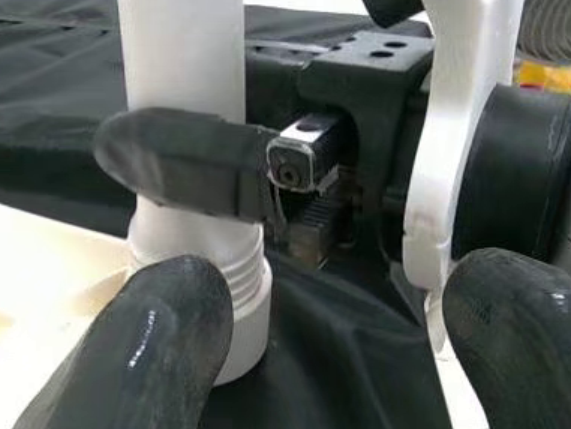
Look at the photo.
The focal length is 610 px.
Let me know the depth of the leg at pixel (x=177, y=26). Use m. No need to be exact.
0.16 metres

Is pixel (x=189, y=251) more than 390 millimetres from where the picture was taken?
no

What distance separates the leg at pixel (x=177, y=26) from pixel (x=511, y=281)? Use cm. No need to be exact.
12 centimetres

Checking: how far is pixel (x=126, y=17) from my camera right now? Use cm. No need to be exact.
17 centimetres

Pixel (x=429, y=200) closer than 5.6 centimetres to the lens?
no

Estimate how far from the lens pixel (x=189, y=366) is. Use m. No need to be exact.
0.08 metres

